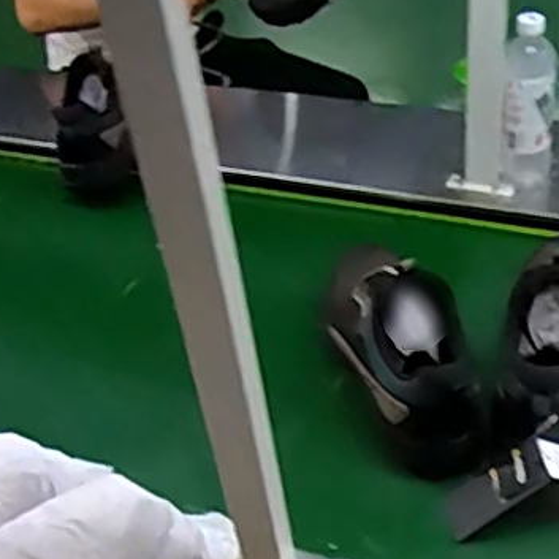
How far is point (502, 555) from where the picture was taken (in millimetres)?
808

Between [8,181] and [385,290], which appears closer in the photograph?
[385,290]

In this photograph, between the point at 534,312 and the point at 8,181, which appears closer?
the point at 534,312

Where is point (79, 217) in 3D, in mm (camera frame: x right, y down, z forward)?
(-296, -92, 1338)

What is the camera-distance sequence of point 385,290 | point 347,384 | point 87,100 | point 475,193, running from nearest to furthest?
point 385,290
point 347,384
point 475,193
point 87,100

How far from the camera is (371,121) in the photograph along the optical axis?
53.96 inches

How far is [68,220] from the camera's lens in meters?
1.357

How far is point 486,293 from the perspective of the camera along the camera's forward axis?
1004 millimetres

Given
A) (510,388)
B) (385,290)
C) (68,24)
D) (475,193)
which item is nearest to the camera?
(510,388)

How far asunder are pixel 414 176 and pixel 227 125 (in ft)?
1.375

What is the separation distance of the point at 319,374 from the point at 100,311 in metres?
0.333

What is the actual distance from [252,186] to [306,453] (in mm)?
415

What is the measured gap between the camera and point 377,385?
2.849 ft

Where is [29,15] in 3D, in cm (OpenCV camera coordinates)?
(-43.3, -45.8, 157.1)

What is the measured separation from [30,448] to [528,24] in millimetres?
740

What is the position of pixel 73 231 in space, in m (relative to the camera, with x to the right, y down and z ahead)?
(-0.306, -0.070, 1.341)

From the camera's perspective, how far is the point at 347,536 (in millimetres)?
855

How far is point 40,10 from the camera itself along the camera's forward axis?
1.586m

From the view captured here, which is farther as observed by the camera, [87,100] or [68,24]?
[68,24]

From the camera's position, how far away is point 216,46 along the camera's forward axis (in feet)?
5.603

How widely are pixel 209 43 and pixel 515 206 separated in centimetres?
77.2

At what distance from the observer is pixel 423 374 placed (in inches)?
32.00

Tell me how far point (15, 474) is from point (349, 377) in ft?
1.318
